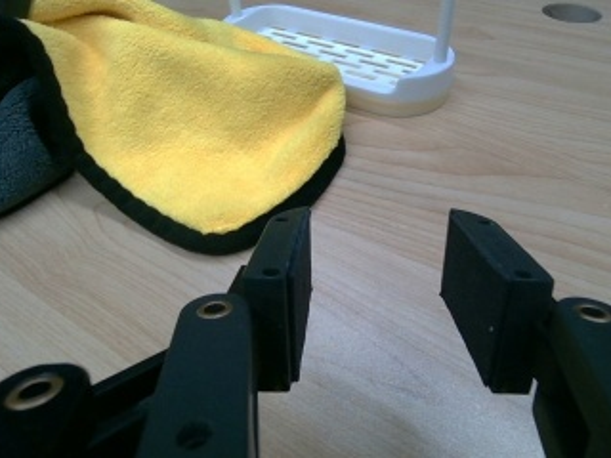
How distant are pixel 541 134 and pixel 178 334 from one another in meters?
0.228

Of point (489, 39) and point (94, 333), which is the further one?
point (489, 39)

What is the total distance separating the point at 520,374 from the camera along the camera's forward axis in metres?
0.074

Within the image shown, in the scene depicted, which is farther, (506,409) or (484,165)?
(484,165)

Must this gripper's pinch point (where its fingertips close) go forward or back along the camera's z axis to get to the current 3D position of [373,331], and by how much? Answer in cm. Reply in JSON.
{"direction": "forward", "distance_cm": 3.6}

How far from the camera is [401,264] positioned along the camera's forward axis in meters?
0.167

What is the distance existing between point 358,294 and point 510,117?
156mm

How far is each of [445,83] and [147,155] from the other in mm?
169

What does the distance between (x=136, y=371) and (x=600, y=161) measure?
0.230 meters

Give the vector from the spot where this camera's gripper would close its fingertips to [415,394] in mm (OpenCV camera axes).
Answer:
(16, 46, 19)

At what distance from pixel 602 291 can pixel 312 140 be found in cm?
14.3

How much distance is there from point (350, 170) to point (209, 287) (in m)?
0.092

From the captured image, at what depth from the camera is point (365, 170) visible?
211 millimetres

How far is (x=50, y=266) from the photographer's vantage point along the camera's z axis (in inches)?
7.19

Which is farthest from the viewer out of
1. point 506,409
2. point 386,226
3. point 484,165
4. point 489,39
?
point 489,39

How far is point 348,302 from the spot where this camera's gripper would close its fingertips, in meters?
0.050

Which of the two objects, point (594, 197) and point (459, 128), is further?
point (459, 128)

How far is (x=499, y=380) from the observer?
76mm

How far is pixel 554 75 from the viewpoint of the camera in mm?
267

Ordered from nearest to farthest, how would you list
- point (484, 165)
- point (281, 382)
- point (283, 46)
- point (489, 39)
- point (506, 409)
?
point (281, 382)
point (506, 409)
point (484, 165)
point (283, 46)
point (489, 39)

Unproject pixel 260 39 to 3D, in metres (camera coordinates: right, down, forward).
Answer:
(-0.026, -0.112, 0.247)

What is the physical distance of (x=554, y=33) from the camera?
0.315 metres

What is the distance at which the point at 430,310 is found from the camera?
15.0 cm

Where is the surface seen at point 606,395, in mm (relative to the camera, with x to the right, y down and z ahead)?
(38, 21, 49)

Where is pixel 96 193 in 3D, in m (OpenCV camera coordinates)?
(-0.102, -0.017, 0.214)

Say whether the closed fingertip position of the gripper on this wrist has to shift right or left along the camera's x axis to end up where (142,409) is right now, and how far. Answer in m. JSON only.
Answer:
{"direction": "left", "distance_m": 0.045}

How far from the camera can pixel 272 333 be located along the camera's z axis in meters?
0.076
